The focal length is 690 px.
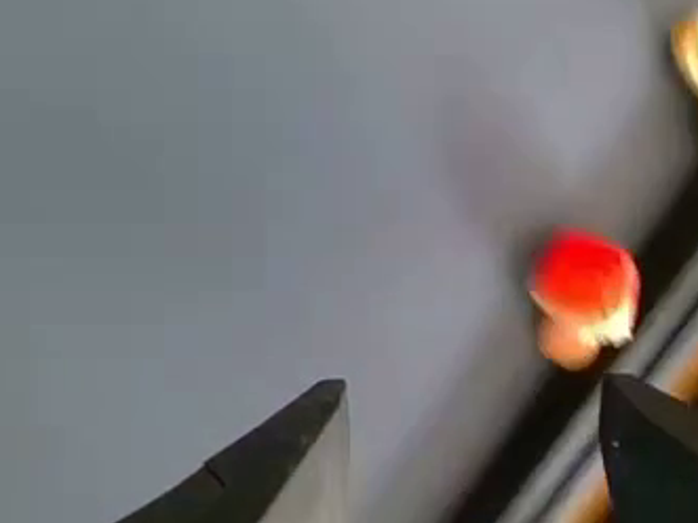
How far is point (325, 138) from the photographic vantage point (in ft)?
0.488

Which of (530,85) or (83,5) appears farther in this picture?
(530,85)

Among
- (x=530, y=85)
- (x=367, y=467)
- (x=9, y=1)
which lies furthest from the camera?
(x=367, y=467)

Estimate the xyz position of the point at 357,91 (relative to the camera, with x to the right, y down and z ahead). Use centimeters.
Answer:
(0.2, -3.6, 14.7)

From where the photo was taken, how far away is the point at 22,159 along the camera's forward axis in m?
0.138

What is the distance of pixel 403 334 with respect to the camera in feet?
0.558

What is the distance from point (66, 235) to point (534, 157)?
10.5 cm

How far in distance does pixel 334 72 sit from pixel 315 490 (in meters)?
0.092

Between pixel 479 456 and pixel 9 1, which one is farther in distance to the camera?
pixel 479 456

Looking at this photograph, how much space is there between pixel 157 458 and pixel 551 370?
105 millimetres

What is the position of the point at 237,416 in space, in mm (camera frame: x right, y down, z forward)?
(-27, 38, 168)

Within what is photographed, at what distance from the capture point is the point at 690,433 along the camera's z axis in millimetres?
79

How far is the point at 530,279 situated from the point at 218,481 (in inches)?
4.68

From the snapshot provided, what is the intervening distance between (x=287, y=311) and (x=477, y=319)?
49mm

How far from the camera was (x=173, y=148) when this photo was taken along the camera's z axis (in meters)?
0.143

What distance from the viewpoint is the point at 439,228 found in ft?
0.531

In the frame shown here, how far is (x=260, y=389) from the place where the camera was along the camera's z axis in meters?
0.166

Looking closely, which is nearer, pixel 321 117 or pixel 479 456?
pixel 321 117

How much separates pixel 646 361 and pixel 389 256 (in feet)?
0.240

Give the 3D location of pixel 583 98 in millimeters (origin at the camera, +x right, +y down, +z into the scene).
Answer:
(55, -38, 158)

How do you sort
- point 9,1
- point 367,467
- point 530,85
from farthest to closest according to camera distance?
1. point 367,467
2. point 530,85
3. point 9,1

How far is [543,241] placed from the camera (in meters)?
0.169

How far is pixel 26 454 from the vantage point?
0.522 ft
